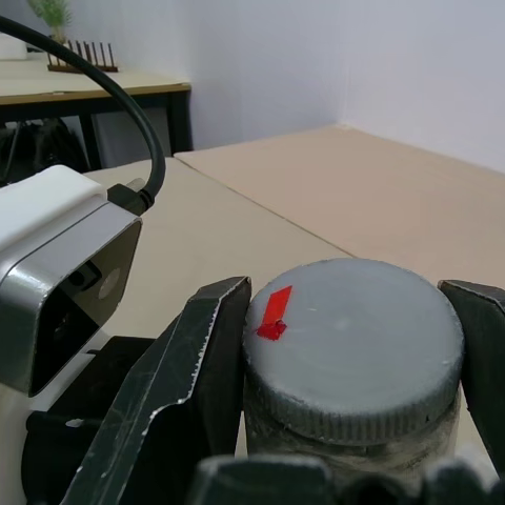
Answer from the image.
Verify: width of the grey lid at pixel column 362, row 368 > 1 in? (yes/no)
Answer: yes
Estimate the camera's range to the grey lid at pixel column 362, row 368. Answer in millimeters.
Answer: Looks like 77 mm.
